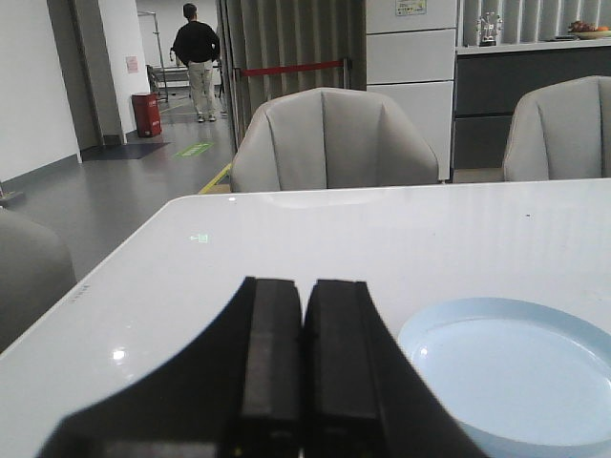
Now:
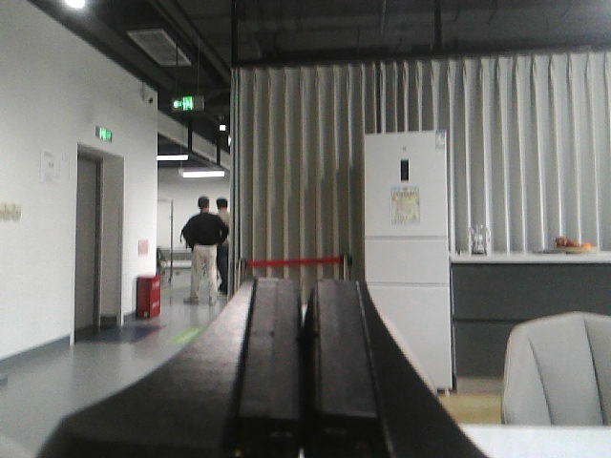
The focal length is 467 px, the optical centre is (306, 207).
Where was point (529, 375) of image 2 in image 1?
[533, 138]
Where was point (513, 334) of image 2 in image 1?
[521, 101]
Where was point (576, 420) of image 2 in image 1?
[575, 178]
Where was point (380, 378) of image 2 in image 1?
on the gripper
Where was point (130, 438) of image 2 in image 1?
on the gripper
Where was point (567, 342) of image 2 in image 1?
[577, 103]
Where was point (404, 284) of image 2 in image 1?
[406, 83]
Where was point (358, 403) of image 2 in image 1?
on the gripper
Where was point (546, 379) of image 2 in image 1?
[550, 141]
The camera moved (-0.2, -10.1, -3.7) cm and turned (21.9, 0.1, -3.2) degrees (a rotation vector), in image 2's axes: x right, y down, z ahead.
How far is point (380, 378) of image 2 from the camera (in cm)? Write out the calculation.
In image 1: it moves with the camera, so can't triangulate
Depth ~ 7.8 cm
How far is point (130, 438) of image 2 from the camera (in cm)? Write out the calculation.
In image 1: it moves with the camera, so can't triangulate
Depth ~ 6.2 cm
